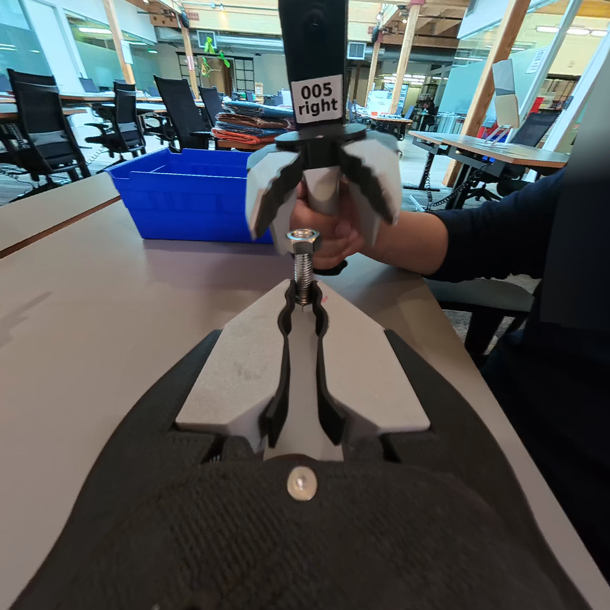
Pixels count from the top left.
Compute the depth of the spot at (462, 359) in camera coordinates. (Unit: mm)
Its depth is about 251 mm.
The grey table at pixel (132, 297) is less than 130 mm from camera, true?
nope
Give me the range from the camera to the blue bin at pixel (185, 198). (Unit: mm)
Looks like 366 mm.
